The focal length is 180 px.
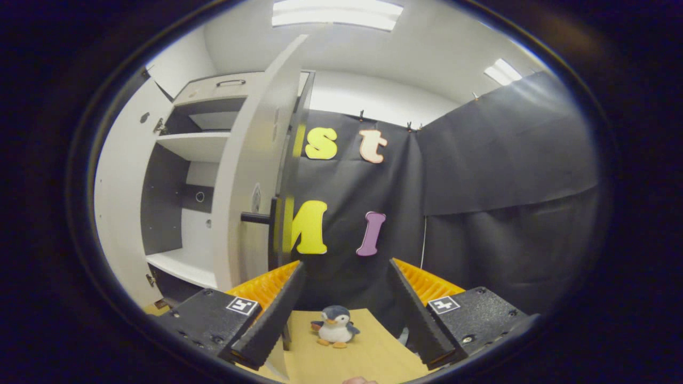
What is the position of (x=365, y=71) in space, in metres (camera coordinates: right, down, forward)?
(0.227, -1.369, 1.228)

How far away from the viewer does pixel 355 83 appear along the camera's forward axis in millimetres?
1204

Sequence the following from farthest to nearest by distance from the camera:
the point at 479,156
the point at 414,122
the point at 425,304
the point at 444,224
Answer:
1. the point at 414,122
2. the point at 444,224
3. the point at 479,156
4. the point at 425,304

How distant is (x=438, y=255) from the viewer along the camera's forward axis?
81.4cm

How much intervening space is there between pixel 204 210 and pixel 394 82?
1.91 metres

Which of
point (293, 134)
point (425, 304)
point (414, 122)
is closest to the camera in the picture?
point (425, 304)

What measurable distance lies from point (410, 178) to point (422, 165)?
150 millimetres

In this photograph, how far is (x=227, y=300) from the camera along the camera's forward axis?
0.06 metres

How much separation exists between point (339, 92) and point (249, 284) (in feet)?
4.84

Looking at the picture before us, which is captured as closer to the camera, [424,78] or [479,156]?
[479,156]

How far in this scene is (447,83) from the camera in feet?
3.80

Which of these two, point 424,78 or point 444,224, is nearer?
point 444,224

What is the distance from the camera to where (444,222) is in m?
0.82

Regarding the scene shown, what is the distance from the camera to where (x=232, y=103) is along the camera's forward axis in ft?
1.26

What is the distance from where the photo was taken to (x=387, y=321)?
87.0 centimetres

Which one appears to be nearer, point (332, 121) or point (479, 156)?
point (479, 156)

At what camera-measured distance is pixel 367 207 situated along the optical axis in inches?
38.21

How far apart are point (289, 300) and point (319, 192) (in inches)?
32.75

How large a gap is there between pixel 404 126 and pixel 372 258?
1.09m

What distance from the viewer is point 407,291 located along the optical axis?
93 millimetres

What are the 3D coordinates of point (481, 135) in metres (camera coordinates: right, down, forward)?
(0.687, -0.339, 0.583)

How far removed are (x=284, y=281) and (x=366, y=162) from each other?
0.97 m

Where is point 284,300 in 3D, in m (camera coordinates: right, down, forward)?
(-0.040, 0.081, 0.092)
